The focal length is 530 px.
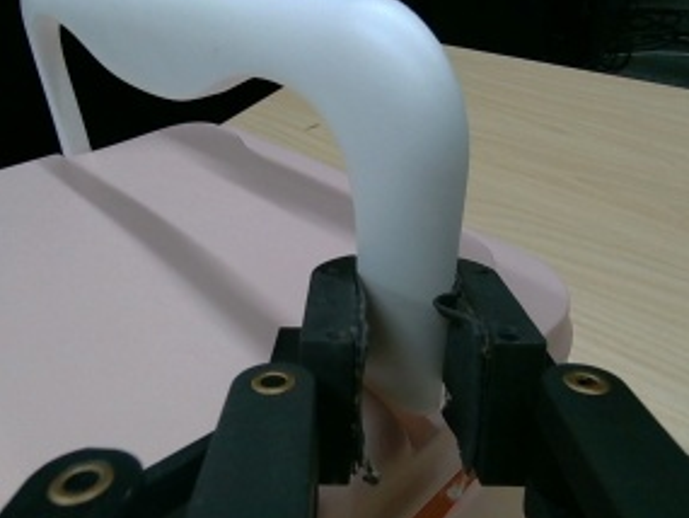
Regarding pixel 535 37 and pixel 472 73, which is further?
pixel 535 37

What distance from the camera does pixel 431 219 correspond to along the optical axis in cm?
8.4

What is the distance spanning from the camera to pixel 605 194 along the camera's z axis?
395 mm

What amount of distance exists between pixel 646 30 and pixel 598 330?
1980mm

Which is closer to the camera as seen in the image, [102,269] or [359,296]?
[359,296]

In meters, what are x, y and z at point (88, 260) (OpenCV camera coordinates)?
(-0.081, 0.000, 0.167)

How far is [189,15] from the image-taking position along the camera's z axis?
0.098 m

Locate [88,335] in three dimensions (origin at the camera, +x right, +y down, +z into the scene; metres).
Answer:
(-0.062, 0.018, 0.127)

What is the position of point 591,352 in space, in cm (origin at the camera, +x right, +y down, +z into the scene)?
(14.4, 5.4, 30.2)

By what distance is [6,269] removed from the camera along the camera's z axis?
0.166 m

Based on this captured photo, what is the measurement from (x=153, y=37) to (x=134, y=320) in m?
0.066

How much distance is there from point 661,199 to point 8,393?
16.20 inches

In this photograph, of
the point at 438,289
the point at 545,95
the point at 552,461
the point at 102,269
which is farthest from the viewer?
the point at 545,95

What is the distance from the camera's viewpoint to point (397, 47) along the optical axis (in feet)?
0.246

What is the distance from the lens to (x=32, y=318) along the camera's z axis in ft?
0.456

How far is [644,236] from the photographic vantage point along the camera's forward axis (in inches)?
14.10

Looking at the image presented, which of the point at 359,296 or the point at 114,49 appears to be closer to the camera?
the point at 359,296

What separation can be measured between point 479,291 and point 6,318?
12.4 centimetres

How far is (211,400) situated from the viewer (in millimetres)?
99

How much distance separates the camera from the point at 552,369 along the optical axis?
72 millimetres

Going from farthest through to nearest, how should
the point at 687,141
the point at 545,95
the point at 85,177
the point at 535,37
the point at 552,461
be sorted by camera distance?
the point at 535,37 → the point at 545,95 → the point at 687,141 → the point at 85,177 → the point at 552,461

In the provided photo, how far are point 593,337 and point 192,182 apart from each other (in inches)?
9.62

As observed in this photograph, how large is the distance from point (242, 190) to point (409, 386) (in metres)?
0.121
